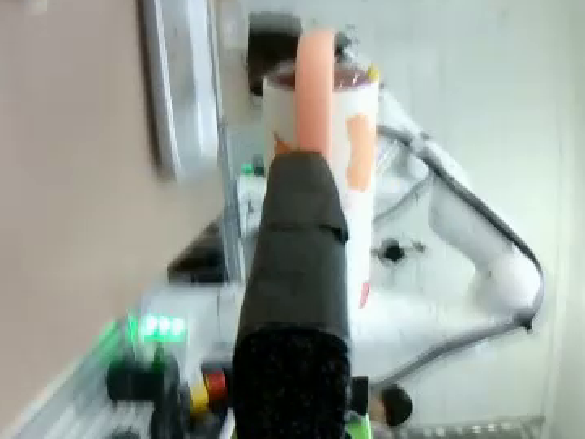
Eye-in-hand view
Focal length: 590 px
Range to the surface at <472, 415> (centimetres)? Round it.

420 centimetres

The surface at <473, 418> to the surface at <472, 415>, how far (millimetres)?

33 millimetres

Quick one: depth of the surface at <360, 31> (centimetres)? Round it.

384 centimetres

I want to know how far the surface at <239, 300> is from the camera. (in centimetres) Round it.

106 centimetres

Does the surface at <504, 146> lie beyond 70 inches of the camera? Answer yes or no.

yes

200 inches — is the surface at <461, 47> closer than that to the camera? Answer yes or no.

yes

